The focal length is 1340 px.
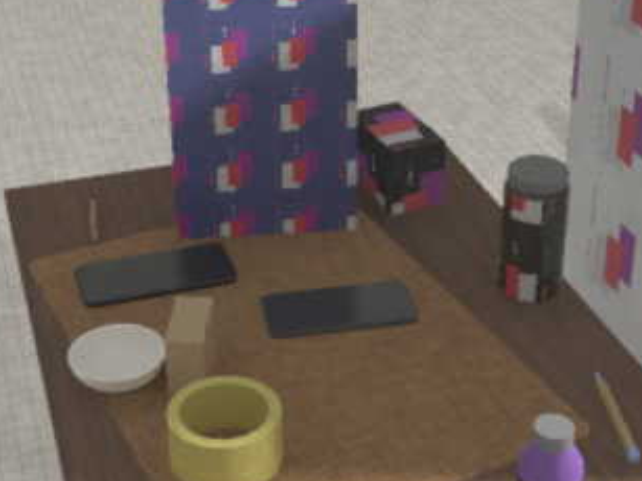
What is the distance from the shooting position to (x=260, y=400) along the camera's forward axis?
115.6 centimetres

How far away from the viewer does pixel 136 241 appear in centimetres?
146.4

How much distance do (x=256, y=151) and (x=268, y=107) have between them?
0.173ft

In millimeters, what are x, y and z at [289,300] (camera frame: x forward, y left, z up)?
(1347, 32, -59)

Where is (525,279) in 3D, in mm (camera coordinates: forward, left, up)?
(1338, -202, -38)

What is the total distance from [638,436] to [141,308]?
1.627 feet

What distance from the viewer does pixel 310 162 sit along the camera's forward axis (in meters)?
1.43

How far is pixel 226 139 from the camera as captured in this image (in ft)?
4.62

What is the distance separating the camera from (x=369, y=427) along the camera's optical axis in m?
1.19

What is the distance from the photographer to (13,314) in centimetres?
290.3

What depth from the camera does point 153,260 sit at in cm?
141.4

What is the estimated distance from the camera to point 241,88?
1381mm

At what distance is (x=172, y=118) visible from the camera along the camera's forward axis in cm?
139.1

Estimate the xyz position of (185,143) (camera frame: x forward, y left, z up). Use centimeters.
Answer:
(140.7, 14.3, 10.2)

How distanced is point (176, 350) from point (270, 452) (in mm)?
143
